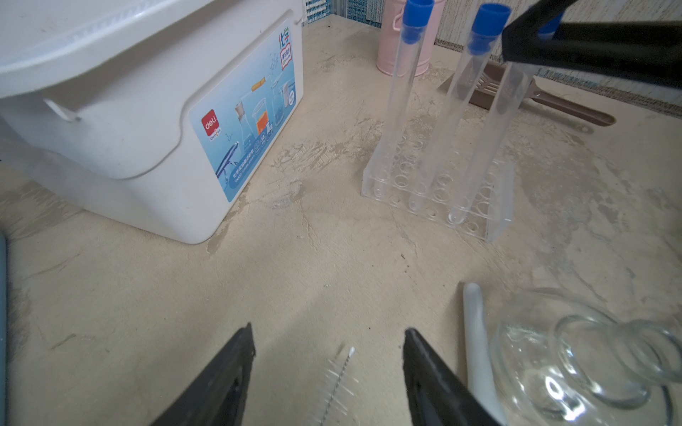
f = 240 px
For the fingertips, which is closer: the pale blue label or the test tube seen at (493,14)? Answer in a sentence. Given the pale blue label and the test tube seen at (493,14), the closer one to the gripper is the test tube.
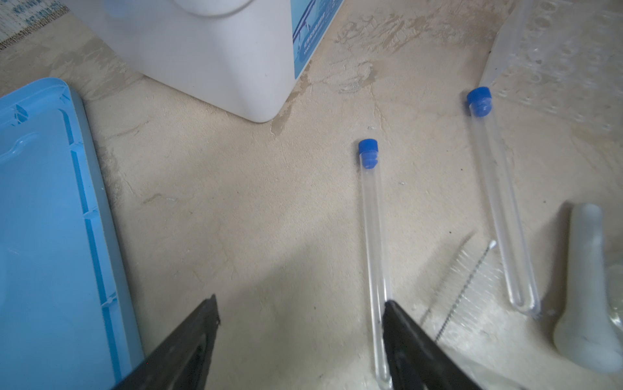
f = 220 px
For the fingertips, which is closer: the pale blue label or the test tube seen at (507,221)? Answer in a sentence. Given the pale blue label and the test tube seen at (507,221), the closer one to the gripper is the test tube.
